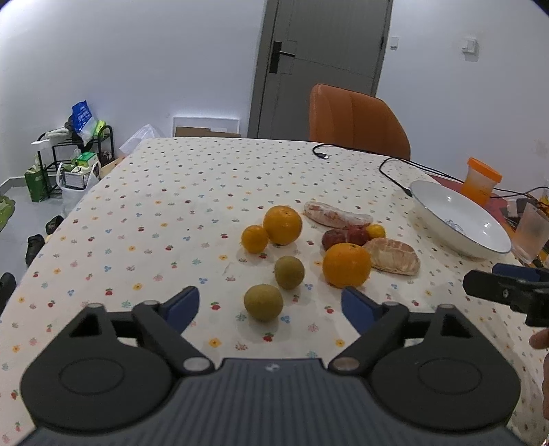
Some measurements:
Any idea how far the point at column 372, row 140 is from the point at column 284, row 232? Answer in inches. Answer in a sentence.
My estimate is 28 inches.
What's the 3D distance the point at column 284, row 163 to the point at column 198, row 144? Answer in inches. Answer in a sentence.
My estimate is 7 inches.
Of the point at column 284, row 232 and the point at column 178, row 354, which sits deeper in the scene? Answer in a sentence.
The point at column 284, row 232 is further away.
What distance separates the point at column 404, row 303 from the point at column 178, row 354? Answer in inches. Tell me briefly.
Straight line: 8 inches.
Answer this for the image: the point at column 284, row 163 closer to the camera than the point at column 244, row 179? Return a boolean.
False
